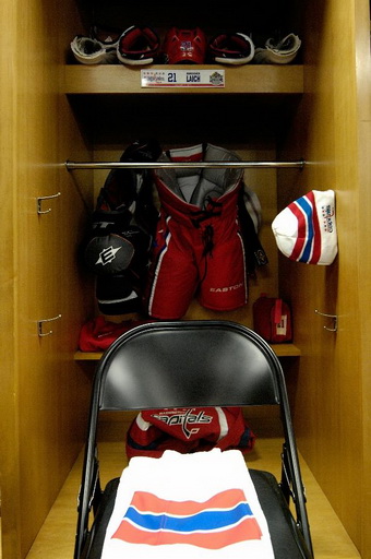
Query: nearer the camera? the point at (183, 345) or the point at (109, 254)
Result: point at (183, 345)
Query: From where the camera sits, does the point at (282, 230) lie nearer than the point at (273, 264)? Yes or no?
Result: Yes
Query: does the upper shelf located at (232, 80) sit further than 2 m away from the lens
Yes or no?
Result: Yes
